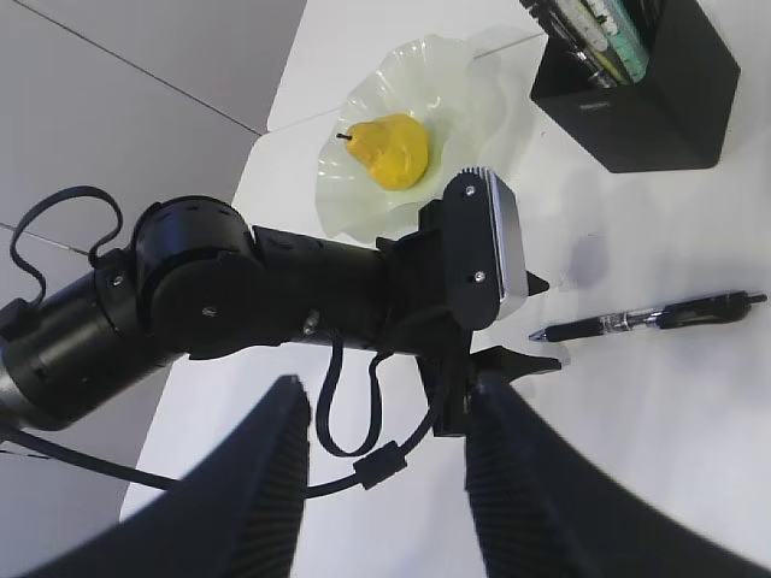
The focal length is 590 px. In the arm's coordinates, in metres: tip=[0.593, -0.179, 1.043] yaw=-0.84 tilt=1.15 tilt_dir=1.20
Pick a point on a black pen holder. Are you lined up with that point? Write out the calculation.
Black pen holder: pixel (663, 123)
Where the gripper would land if lowered straight down: (766, 508)
Gap right in the image ≈ 0.022 m, ignoring height (the point only appears left of the landing spot because of the viewpoint)
Gap up in the image ≈ 0.198 m
Image right, in the arm's axes = (cos(yaw), sin(yaw)) = (cos(-0.84), sin(-0.84)) = (0.667, -0.745)
Image up, in the arm's axes = (-sin(yaw), cos(yaw)) = (0.745, 0.667)
Move = gap right × image right + gap up × image up = 0.022 × (0.667, -0.745) + 0.198 × (0.745, 0.667) = (0.162, 0.116) m
Target = tip + move = (0.593, -0.179) + (0.162, 0.116) = (0.755, -0.063) m
Distance to move = √(0.162² + 0.116²) = 0.199 m
Lined up (within 0.02 m)? 0.199 ≥ 0.02, so no
